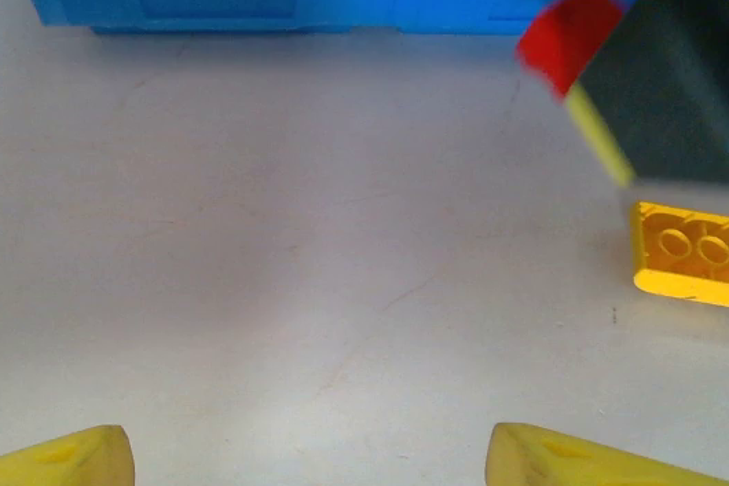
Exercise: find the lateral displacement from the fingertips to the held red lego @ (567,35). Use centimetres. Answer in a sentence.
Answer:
My estimate is 9.1cm right.
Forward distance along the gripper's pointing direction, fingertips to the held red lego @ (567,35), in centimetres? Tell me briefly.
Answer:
Still 13.5cm.
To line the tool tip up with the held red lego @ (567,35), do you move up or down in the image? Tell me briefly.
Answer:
Up in the wrist-cam view.
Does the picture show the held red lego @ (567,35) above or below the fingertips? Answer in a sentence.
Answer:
The held red lego @ (567,35) appears above the fingertips in the picture.
